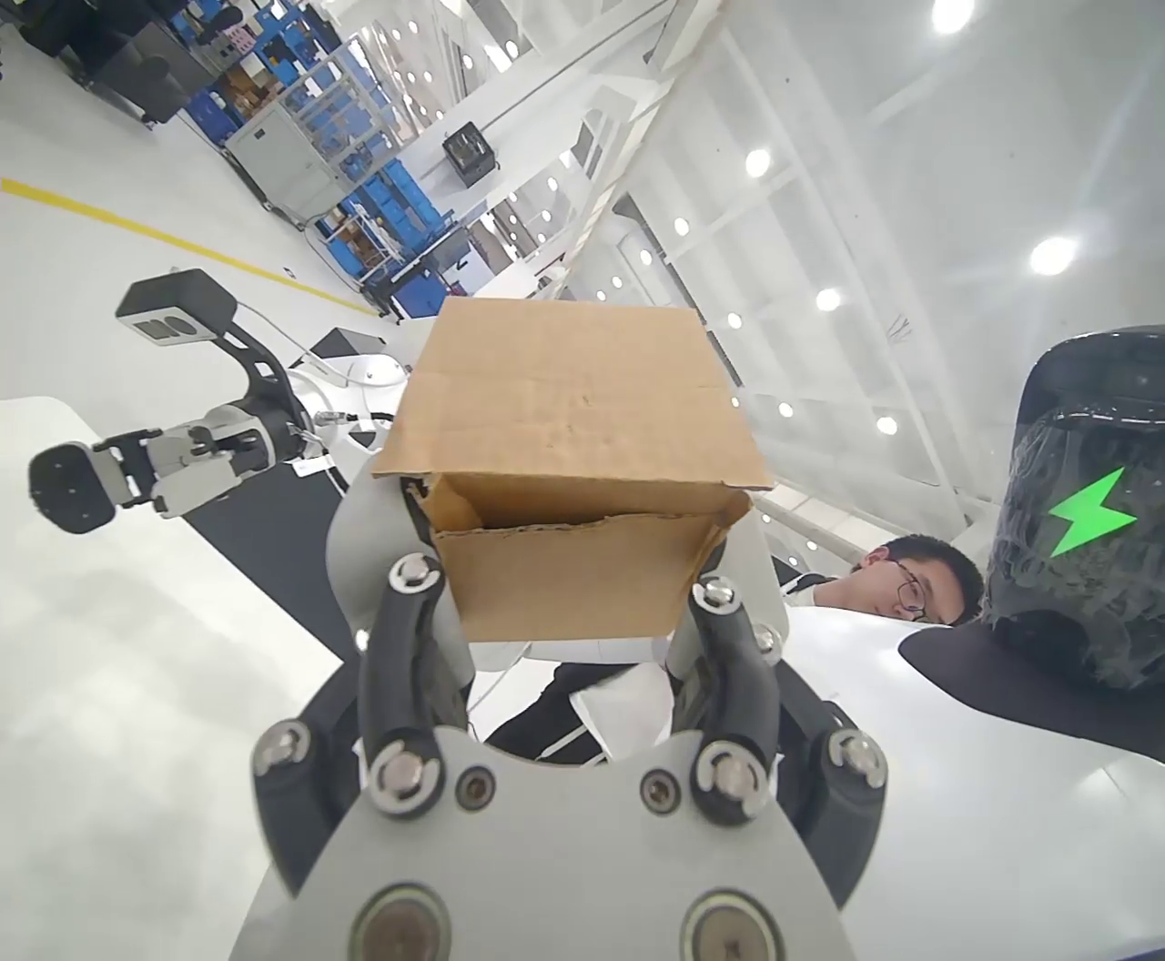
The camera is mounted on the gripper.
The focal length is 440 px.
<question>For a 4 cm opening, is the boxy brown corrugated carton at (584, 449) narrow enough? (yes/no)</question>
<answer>no</answer>
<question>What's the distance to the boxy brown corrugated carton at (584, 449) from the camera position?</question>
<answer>98 mm</answer>
